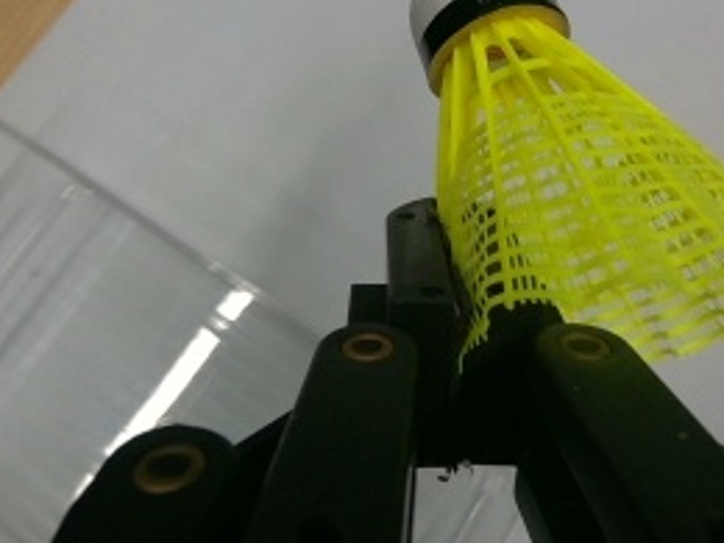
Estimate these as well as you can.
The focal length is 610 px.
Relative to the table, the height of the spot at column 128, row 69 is 0.0 centimetres.
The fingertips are 16.9 centimetres off the table.
